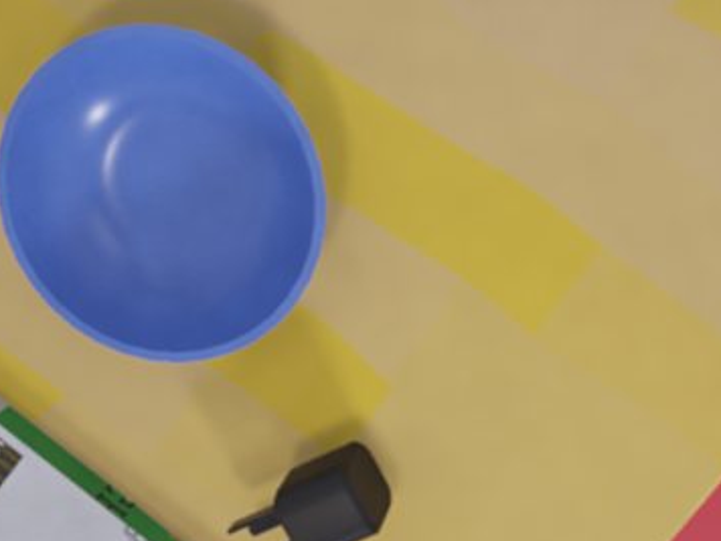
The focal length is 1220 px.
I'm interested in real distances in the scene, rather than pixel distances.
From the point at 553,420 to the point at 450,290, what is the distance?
5.0 centimetres

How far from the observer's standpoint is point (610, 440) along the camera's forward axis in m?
0.36

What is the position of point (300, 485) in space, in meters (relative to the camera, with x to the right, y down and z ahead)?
(-0.017, 0.062, 0.355)

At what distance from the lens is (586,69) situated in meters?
0.33

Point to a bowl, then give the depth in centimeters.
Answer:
(161,193), 36.4 centimeters

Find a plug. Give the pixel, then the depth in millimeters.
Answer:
(325, 505), 350 millimeters

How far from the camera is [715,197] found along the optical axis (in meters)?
0.33

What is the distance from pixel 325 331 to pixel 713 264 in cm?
11.7

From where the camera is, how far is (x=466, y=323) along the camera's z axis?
0.36 metres

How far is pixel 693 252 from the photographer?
33.9 cm

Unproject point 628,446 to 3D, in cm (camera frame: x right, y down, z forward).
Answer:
(8.0, 5.3, 35.7)

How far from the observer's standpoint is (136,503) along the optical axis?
0.40m

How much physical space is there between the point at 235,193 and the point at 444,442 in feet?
0.32

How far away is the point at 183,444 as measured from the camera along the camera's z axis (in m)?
0.39

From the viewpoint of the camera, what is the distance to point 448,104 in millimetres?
344
